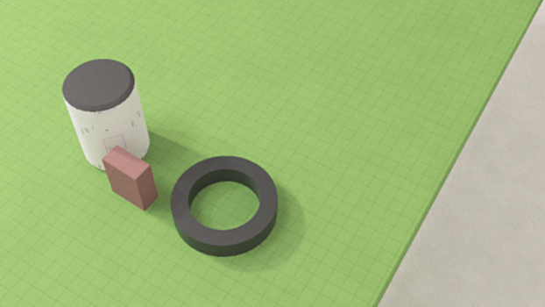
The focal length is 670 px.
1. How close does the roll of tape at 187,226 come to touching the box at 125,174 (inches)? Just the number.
0.8
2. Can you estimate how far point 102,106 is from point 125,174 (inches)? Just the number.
2.8
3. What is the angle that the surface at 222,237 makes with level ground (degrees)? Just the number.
0
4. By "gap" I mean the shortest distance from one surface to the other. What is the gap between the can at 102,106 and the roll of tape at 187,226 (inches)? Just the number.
2.4
